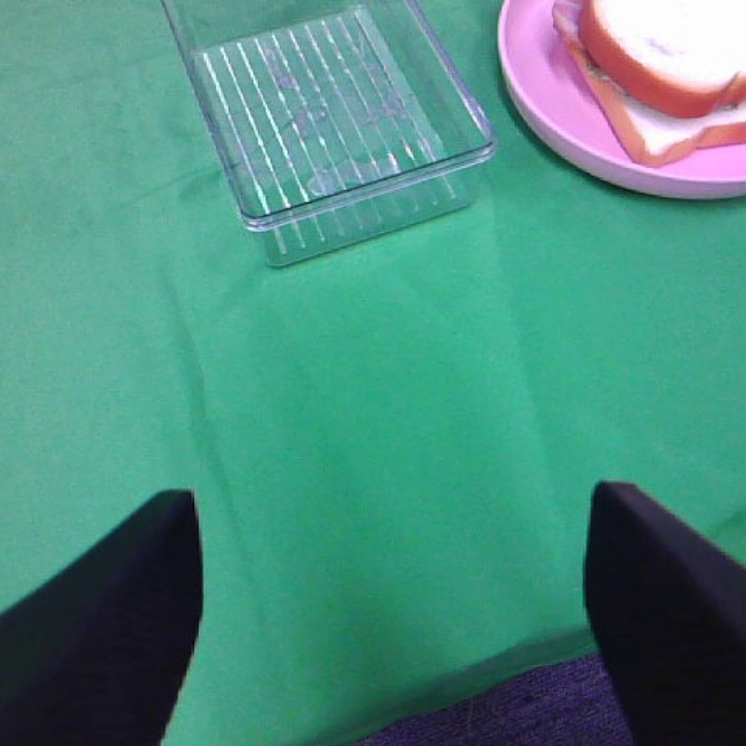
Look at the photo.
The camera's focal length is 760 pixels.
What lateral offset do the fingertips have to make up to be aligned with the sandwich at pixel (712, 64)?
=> For the sandwich at pixel (712, 64): 17.5 centimeters right.
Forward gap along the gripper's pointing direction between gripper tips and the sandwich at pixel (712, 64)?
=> About 32.9 centimeters, forward only.
